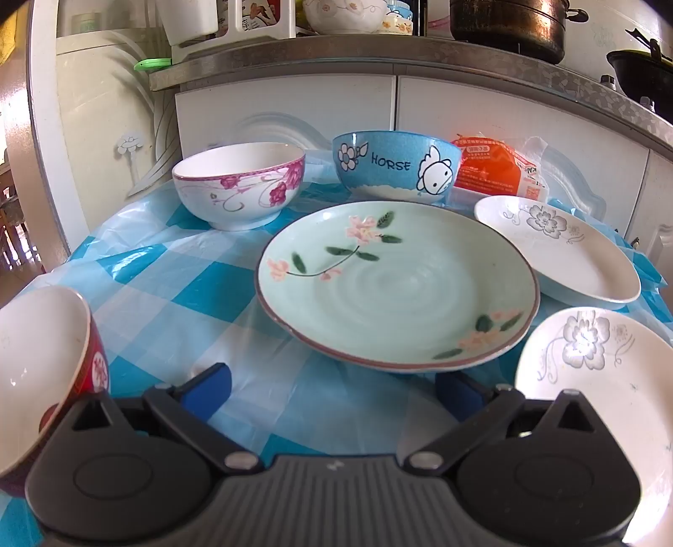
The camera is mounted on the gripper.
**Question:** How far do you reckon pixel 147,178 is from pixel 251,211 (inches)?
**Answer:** 18.0

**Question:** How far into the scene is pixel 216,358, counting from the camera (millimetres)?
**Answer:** 159

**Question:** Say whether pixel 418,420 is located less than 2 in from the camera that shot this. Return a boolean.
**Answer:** False

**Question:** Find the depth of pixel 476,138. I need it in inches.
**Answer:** 12.1

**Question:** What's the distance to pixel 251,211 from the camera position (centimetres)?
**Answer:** 24.5

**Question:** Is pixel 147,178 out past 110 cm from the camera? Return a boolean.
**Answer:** False

